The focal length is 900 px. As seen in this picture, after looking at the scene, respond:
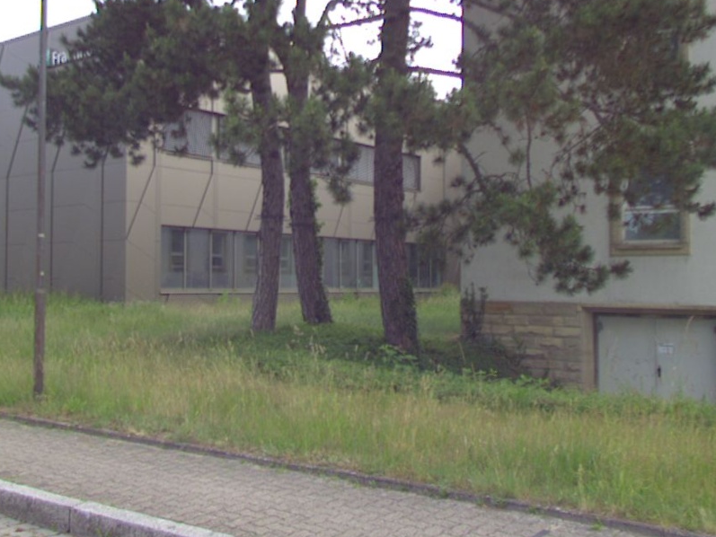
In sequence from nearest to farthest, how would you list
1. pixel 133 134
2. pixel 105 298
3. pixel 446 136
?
pixel 446 136 → pixel 133 134 → pixel 105 298

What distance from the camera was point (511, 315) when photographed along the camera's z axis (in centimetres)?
2021

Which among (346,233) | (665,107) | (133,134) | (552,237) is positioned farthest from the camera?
(346,233)

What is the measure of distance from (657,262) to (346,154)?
9410 mm

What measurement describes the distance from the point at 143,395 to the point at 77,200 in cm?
2152

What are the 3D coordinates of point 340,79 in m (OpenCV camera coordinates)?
(-0.24, -2.31, 11.23)

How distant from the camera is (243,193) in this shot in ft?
106

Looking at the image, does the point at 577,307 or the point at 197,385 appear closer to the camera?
the point at 197,385

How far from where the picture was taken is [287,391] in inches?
413

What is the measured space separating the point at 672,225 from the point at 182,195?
64.7 ft

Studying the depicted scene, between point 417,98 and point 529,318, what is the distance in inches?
380

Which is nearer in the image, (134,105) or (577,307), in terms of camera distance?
(134,105)

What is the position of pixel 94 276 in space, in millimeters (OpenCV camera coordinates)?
(-8595, 261, 28530)

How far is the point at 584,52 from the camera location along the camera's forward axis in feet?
51.8

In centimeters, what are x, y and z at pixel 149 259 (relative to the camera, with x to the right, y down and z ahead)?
(-675, -29, 2844)

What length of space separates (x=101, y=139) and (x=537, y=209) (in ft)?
23.6

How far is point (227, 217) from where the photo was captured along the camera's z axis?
104ft

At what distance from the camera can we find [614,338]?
1938cm

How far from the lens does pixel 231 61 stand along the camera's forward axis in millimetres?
12059

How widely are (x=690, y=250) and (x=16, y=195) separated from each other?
22.9 meters

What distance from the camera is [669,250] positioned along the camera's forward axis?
18.4 m

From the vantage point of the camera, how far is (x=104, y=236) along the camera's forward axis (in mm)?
28359

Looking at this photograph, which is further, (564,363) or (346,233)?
(346,233)
